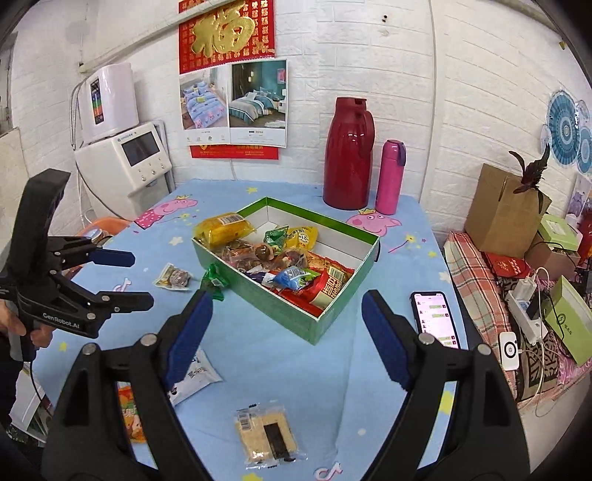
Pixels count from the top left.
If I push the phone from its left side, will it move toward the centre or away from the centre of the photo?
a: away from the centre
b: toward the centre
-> a: away from the centre
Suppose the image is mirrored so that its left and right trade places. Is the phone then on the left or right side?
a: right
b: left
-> b: left
